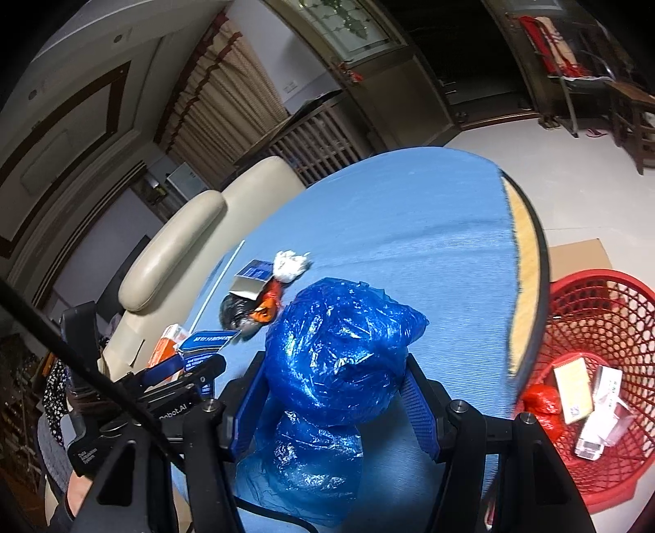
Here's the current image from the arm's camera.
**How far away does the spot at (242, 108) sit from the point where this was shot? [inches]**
96.9 inches

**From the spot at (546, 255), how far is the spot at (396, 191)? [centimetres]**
30.4 centimetres

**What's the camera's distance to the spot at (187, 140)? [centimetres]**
316.2 centimetres

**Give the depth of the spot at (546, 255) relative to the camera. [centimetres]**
17.7 centimetres

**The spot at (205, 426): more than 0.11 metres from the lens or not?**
no

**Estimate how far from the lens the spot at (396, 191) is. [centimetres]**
42.7 centimetres

